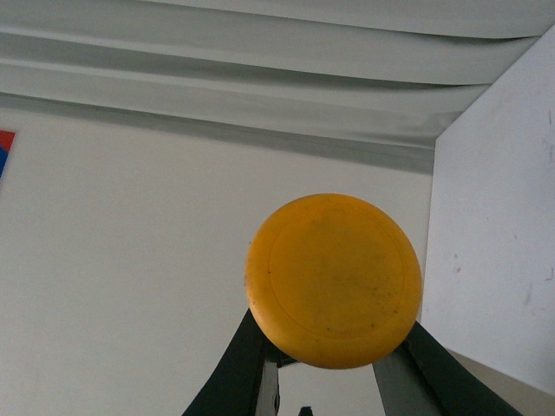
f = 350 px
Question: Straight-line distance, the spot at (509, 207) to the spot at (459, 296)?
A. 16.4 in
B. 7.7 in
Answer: B.

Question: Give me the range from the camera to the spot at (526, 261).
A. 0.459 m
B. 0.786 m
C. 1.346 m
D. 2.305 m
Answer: A.

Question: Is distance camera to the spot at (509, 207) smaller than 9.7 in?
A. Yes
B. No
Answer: B.

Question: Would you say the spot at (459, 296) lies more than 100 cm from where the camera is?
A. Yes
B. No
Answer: B.

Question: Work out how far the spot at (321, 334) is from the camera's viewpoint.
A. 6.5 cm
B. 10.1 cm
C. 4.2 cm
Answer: A.

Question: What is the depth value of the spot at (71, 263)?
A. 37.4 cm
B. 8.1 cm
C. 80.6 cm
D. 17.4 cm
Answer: C.

